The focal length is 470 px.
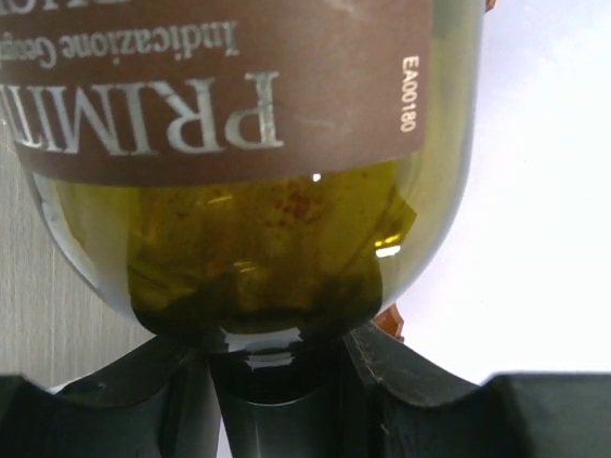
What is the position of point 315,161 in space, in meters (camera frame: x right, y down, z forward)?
(0.002, -0.011, 0.079)

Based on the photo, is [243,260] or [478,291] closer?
[243,260]

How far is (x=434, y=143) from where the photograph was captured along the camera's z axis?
0.092 m

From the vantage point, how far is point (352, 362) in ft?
0.299

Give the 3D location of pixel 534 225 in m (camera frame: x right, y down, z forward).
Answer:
(0.255, -0.003, 0.533)

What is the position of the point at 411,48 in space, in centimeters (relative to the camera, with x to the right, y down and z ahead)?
(1.8, -3.0, 8.0)

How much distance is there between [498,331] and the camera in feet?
1.856

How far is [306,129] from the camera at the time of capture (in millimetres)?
76

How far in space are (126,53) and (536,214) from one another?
54.0 centimetres

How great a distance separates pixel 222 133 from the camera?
7.5 cm

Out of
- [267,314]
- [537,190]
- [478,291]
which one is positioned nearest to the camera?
[267,314]

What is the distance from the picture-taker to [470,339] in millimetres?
586

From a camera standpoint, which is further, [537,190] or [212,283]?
[537,190]

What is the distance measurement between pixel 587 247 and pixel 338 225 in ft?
1.678

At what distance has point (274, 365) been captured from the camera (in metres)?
0.102

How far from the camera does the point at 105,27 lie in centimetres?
6.8

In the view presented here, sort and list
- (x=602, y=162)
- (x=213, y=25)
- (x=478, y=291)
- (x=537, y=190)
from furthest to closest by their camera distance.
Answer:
(x=478, y=291) → (x=537, y=190) → (x=602, y=162) → (x=213, y=25)

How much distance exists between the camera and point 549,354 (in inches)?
21.11

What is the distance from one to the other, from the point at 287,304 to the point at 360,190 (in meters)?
0.026

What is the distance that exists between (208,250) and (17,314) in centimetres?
46.8

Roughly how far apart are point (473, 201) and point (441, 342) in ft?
0.610

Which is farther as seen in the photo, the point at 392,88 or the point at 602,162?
the point at 602,162
